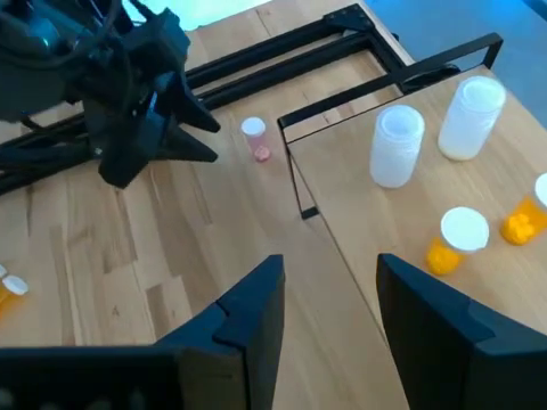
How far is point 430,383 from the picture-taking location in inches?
2.80

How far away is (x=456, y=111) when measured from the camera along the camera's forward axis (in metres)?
0.248

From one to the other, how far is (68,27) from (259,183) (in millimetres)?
272

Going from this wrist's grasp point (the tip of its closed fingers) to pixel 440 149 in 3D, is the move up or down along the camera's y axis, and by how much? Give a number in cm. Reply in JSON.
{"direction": "up", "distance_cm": 6.3}

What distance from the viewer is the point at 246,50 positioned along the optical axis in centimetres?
56.4

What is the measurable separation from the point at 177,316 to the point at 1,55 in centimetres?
28.9

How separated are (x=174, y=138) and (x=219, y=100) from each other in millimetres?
215

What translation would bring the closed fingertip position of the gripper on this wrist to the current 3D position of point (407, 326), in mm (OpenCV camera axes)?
(11, 9, -27)

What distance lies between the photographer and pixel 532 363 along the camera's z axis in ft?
0.143

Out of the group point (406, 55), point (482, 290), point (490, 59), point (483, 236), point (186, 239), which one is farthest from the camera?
point (406, 55)

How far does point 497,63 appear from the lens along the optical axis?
1548 millimetres

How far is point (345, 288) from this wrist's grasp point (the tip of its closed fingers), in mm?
301

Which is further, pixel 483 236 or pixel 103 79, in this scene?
pixel 103 79

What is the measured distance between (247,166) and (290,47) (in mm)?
212

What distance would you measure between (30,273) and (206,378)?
0.526 m

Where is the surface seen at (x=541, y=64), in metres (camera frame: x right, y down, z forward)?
(1.168, -0.613, 1.508)

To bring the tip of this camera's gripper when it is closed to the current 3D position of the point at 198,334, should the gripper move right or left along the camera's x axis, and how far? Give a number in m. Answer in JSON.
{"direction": "left", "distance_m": 0.031}

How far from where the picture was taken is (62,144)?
547mm

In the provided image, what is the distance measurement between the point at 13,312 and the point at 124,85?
1.078ft

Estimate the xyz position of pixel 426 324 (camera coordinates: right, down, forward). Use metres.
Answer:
(0.031, 0.024, 0.072)

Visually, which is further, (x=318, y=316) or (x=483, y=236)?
(x=318, y=316)

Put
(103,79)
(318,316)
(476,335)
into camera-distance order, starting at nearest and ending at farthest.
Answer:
(476,335) < (103,79) < (318,316)

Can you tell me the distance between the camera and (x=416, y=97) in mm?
317

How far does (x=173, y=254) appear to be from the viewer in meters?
0.454

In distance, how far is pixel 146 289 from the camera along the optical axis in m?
0.440

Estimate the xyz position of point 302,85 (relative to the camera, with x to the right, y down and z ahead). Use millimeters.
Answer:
(44, -175, 540)

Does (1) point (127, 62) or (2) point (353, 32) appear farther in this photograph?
(2) point (353, 32)
